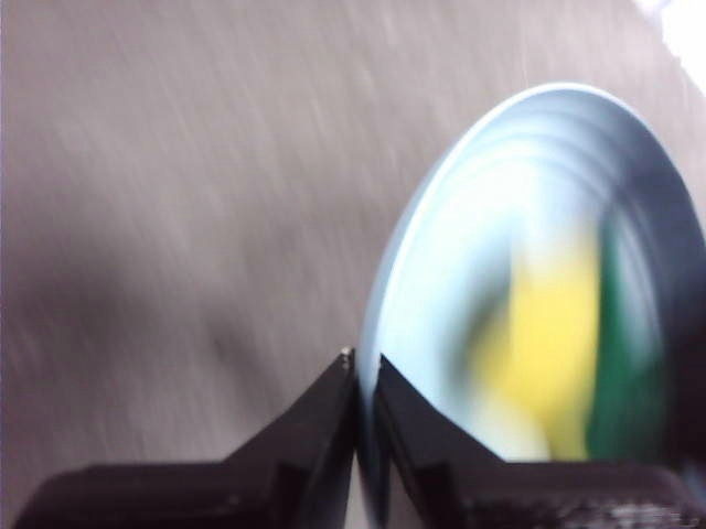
The spot at pixel 235,438 to the spot at pixel 447,334, how far in centimetres?

17.5

What's the distance to the spot at pixel 287,506 from the camera position in centimetres?

6.2

please estimate depth for the spot at pixel 447,334
[centimetres]

17.6

Need depth of the spot at pixel 394,38 from the camera. [centimetres]

56.3

Tell me the distance from the viewpoint to the spot at pixel 79,208. [centimetres]

32.7

What is the depth value of the spot at pixel 235,438 in centimetres?

29.4

Answer this for the image: the spot at pixel 366,149 closer to the camera than the spot at pixel 624,31?

Yes

